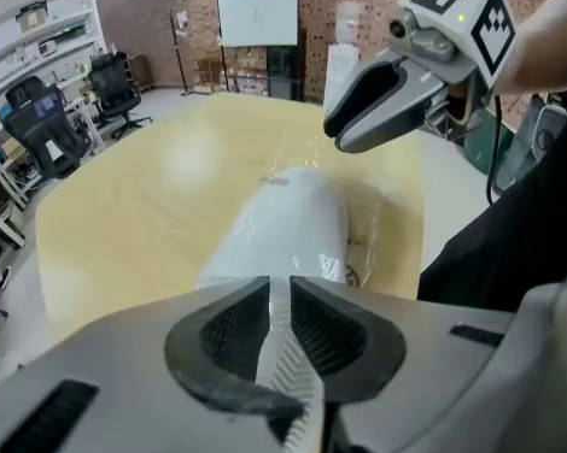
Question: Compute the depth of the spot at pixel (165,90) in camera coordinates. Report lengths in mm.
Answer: 2962

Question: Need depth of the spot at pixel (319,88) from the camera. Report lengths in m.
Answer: 2.036

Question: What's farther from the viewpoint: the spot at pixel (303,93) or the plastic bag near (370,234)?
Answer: spot at pixel (303,93)

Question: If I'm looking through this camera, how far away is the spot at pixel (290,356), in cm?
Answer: 12.5

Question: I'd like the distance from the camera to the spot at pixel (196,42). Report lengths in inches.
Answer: 78.9

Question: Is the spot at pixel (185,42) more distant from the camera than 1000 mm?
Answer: Yes

